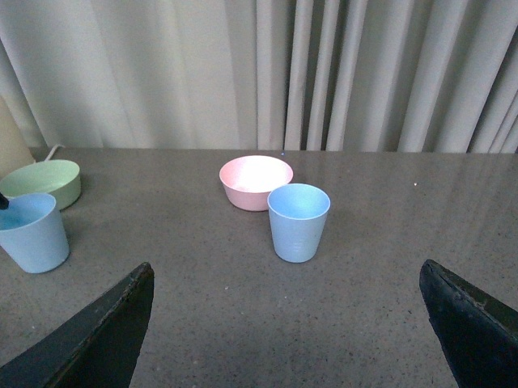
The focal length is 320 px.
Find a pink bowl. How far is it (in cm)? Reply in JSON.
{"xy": [248, 178], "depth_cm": 57.7}
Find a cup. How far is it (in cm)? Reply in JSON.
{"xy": [299, 206], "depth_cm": 43.6}
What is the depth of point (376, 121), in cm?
66.5
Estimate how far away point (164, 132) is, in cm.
70.7
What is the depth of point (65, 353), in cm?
6.3
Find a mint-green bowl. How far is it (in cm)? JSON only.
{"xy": [57, 178], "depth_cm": 57.7}
